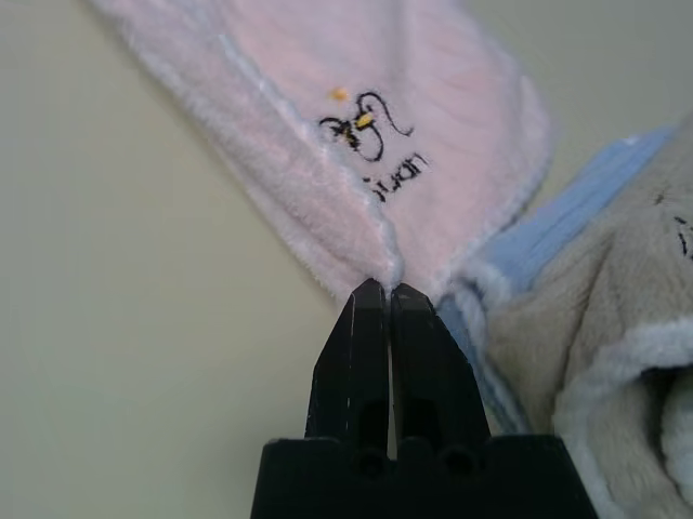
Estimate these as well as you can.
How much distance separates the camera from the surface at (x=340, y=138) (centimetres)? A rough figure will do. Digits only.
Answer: 17
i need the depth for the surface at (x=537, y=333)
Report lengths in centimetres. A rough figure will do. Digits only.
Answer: 13
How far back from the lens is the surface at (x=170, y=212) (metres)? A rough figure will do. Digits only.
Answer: 0.16
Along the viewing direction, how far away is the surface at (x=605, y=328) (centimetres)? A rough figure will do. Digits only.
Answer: 11
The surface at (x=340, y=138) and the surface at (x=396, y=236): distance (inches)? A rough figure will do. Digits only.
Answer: 2
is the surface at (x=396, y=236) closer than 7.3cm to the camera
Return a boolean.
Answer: False
